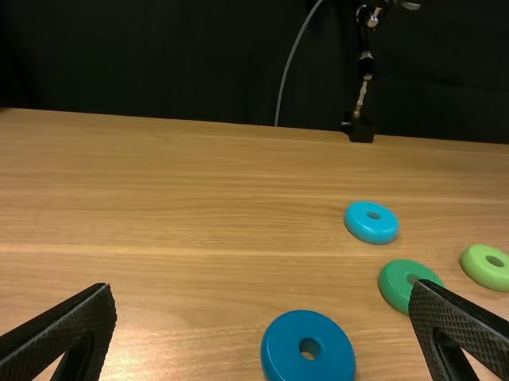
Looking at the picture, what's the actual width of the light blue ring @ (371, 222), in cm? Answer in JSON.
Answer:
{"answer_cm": 5.9}
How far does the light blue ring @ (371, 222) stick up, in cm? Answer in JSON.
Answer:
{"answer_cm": 2.1}
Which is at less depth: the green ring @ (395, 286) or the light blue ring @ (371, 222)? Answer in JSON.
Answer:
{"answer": "green ring"}
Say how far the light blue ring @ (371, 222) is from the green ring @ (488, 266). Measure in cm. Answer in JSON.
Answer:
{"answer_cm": 11.8}
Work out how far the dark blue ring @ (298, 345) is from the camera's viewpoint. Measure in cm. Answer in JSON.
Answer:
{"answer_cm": 21.4}
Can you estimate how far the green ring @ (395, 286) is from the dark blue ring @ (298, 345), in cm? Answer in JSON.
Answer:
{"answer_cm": 11.0}
